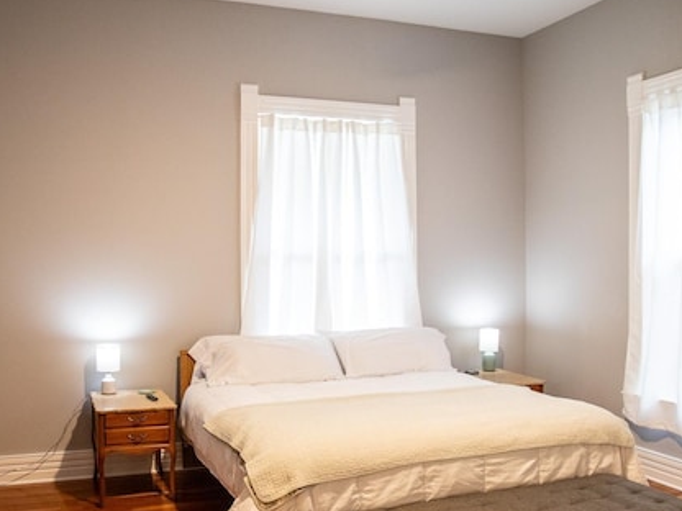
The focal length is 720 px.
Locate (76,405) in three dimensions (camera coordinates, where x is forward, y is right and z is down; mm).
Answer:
(4215, -1588, 899)

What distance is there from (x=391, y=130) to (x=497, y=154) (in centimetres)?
89

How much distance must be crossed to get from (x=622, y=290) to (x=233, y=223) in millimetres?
2465

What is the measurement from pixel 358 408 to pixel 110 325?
5.99 feet

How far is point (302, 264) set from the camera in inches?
184

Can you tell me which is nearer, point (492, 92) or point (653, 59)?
point (653, 59)

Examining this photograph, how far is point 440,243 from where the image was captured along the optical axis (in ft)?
16.7

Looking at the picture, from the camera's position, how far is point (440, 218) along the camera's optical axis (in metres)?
5.11

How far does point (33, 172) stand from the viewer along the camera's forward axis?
4.18 m

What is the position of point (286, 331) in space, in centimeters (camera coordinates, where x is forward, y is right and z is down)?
(462, -36, 50)

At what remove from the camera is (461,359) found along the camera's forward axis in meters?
5.14

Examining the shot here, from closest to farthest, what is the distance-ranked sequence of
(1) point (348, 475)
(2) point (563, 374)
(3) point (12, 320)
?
(1) point (348, 475) → (3) point (12, 320) → (2) point (563, 374)

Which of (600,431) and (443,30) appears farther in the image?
(443,30)

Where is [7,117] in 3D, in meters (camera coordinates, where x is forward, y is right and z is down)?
(4.15, -1.94, -0.80)

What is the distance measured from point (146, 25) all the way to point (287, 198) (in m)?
1.36

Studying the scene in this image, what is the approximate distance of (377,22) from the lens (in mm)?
4951

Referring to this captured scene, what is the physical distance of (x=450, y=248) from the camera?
5126mm

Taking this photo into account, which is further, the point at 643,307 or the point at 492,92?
the point at 492,92

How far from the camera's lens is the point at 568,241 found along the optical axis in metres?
4.94

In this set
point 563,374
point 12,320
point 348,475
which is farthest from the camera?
point 563,374

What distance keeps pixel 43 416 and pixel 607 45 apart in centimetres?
414

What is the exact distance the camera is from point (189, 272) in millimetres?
4449

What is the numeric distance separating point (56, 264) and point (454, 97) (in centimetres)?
293
